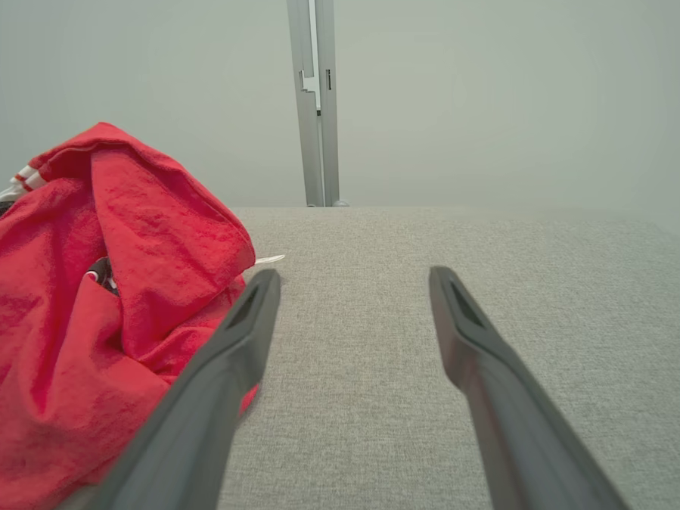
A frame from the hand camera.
> Which is closer to the camera if you compare the point at column 112, row 111 and the point at column 374, row 8? Format: JSON
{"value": "point at column 374, row 8"}
> Which is closer to the camera if you compare the point at column 383, row 376 and the point at column 312, row 454? Format: JSON
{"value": "point at column 312, row 454"}
> Which is closer to the camera if you compare the point at column 594, row 272 and the point at column 482, row 48? Format: JSON
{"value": "point at column 594, row 272"}
> Work out how far the point at column 462, row 7 is from the camera's viewpoint. Answer in cm. Format: JSON
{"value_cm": 57.2}
> I'd like to know the distance between the point at column 482, row 48 and the point at column 112, row 111. Answer in cm. Format: JSON
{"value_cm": 67.0}
